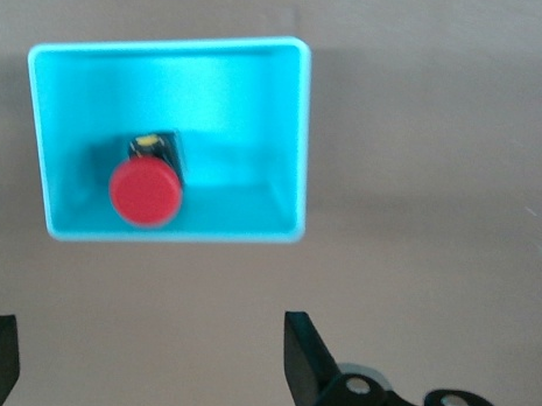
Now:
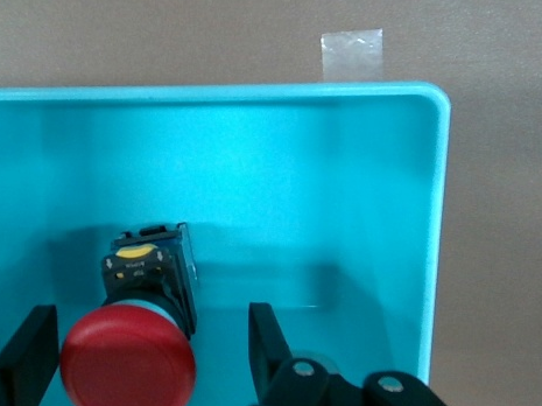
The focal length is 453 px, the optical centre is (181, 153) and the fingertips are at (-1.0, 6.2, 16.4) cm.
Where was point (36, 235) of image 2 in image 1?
[84, 138]
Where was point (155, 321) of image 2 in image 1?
[159, 165]
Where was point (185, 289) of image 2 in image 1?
[177, 162]
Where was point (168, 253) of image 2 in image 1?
[167, 142]
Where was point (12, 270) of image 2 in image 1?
[73, 155]
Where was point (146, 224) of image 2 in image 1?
[153, 132]
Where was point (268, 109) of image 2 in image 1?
[225, 57]
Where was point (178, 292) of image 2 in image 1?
[173, 160]
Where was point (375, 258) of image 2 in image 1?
[286, 147]
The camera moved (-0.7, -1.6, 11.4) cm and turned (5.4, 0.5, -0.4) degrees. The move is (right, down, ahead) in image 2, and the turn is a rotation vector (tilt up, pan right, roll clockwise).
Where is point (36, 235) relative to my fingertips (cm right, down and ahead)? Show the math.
In image 1: (84, 138)
Lens distortion: small
Without the rotation = (84, 138) rotated by (-5.4, -0.5, 0.4) degrees = (80, 180)
Parallax in y = 180 - 235 = -55 px
Pixels from centre = 180 - 153 = 27 px
Depth = (focal length * move down - pixels from centre * move ahead) / parallax = (453 * (-1.6) - 27 * 11.4) / (-55) = (-724.8 - 307.8) / (-55) = -1032.6 / (-55) = 18.8 cm
Right of the camera = (x - centre x) * depth / focal length = (36 - 181) * 18.8 / 453 = -6.0 cm
Down from the camera = (y - centre y) * depth / focal length = (235 - 153) * 18.8 / 453 = 3.4 cm
From the fingertips = (right, down, depth) - fingertips = (-6.0, 3.4, 18.8) - (-1.0, 6.2, 16.4) = (-5.0, -2.8, 2.4) cm
Between the fingers? no
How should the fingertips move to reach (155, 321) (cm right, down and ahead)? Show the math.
In image 1: (159, 165)
Lens distortion: small
Without the rotation = (159, 165) rotated by (-5.4, -0.5, 0.4) degrees = (155, 208)
Parallax in y = 208 - 321 = -113 px
Pixels from centre = 208 - 153 = 55 px
Depth = (focal length * move down - pixels from centre * move ahead) / parallax = (453 * (-1.6) - 55 * 11.4) / (-113) = (-724.8 - 627) / (-113) = -1351.8 / (-113) = 12.0 cm
Right of the camera = (x - centre x) * depth / focal length = (155 - 181) * 12.0 / 453 = -0.7 cm
Down from the camera = (y - centre y) * depth / focal length = (321 - 153) * 12.0 / 453 = 4.5 cm
From the fingertips = (right, down, depth) - fingertips = (-0.7, 4.5, 12.0) - (-1.0, 6.2, 16.4) = (0.3, -1.7, -4.4) cm
Between the fingers? no
